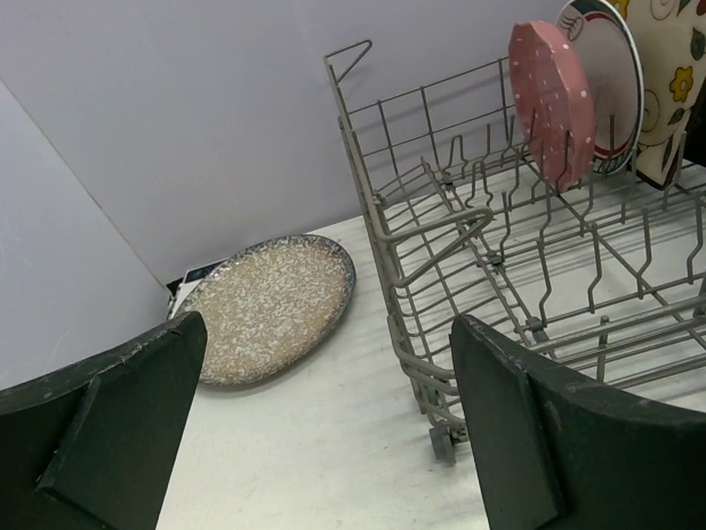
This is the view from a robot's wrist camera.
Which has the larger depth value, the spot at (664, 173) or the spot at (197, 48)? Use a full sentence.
In this photo, of the spot at (664, 173) and the spot at (197, 48), the more distant one is the spot at (197, 48).

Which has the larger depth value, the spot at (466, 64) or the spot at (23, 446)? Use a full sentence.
In this photo, of the spot at (466, 64) and the spot at (23, 446), the more distant one is the spot at (466, 64).

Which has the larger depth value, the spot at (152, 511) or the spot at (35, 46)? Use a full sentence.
In this photo, of the spot at (152, 511) and the spot at (35, 46), the more distant one is the spot at (35, 46).

